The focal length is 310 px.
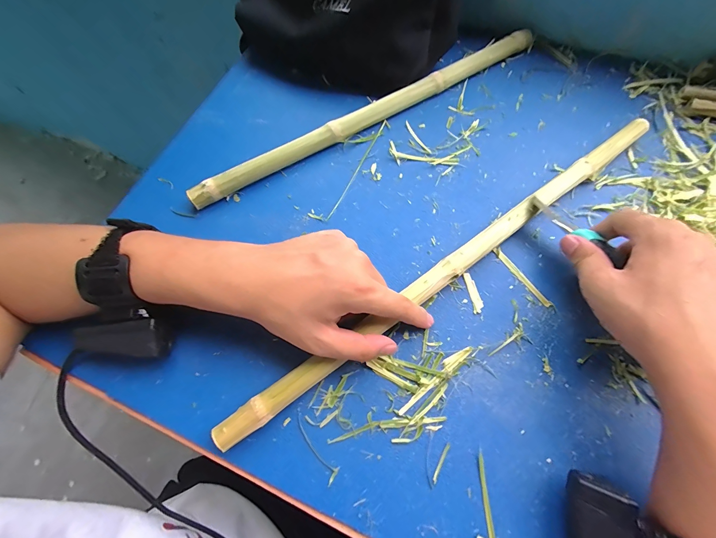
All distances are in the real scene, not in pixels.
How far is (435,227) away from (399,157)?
0.096m

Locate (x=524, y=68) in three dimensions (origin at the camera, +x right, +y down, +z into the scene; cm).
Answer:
(21.9, -26.3, 40.7)

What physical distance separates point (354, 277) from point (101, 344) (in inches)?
8.42

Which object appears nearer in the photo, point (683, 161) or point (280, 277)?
point (280, 277)

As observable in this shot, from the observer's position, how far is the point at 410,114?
1.238 feet

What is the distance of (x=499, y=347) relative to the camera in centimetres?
26.7

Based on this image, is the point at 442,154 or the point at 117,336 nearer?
the point at 117,336

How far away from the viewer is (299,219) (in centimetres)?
32.5

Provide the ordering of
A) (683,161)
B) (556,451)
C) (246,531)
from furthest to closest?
1. (246,531)
2. (683,161)
3. (556,451)

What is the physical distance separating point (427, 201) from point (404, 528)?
28.1cm

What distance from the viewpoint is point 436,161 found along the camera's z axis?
35.0 cm

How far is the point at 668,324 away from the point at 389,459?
20.5 centimetres

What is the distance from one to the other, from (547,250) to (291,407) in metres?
0.277

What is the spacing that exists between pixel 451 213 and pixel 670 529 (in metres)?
0.265

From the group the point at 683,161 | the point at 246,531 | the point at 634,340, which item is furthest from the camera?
the point at 246,531

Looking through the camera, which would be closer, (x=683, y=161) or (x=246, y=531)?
(x=683, y=161)

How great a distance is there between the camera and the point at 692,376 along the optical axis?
17.6 cm

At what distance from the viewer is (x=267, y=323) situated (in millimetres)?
237

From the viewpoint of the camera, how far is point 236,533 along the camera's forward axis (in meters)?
0.411

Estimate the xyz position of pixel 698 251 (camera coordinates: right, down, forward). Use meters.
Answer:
(0.219, -0.011, 0.199)

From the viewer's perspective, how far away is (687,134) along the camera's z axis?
35.0 cm

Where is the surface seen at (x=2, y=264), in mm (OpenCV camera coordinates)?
(-276, -3, 240)

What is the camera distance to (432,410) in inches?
9.79
